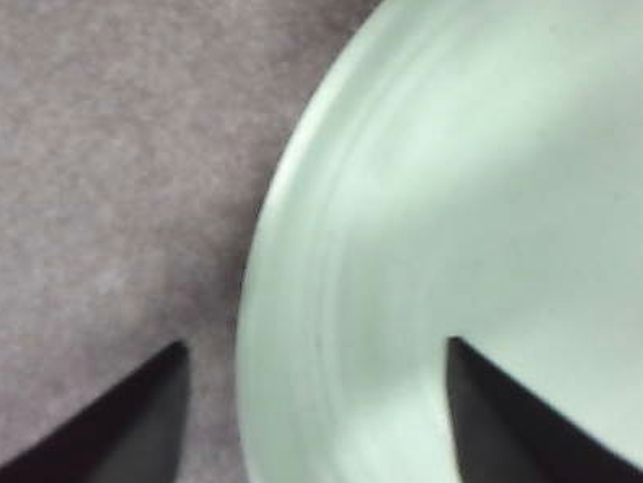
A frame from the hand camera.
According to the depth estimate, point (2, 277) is 15 cm from the camera.
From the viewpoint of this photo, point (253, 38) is 14 cm away.
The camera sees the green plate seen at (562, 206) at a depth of 16 cm.
